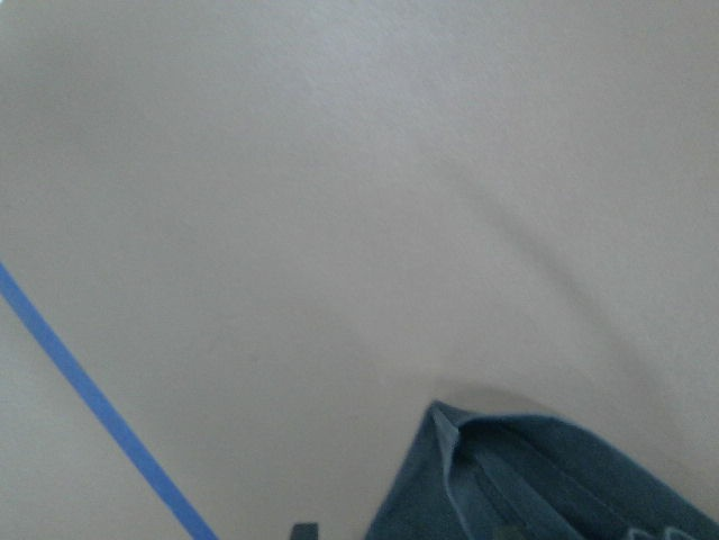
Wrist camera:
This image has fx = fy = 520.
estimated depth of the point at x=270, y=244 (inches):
9
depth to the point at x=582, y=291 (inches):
8
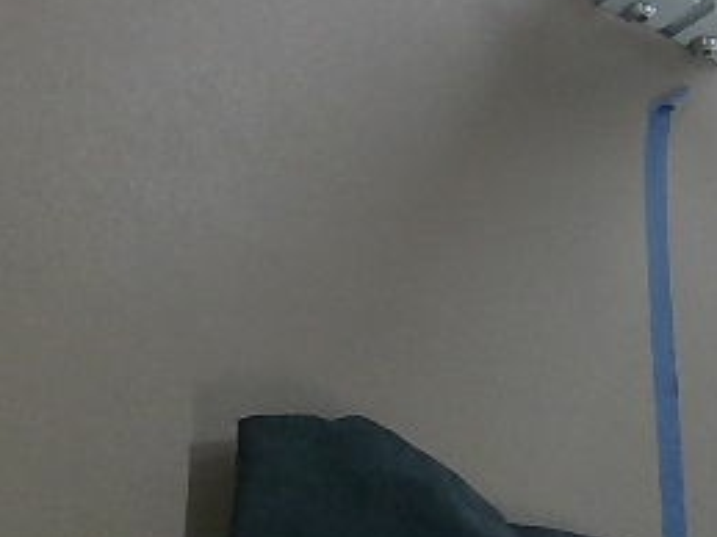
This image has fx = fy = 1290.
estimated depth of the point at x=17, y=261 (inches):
12
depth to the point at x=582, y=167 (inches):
17
